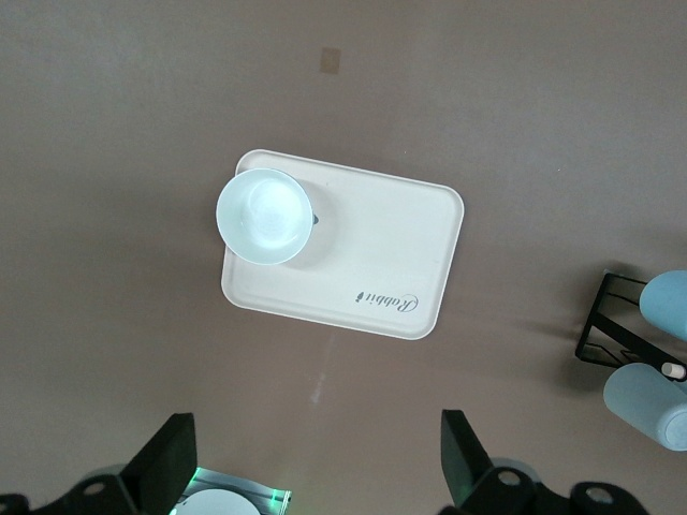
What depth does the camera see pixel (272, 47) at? 519 mm
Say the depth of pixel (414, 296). 584 mm
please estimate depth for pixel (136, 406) 638 mm
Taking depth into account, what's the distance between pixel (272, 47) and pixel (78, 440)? 660 mm
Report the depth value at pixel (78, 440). 656 mm
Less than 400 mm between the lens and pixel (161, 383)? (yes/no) No
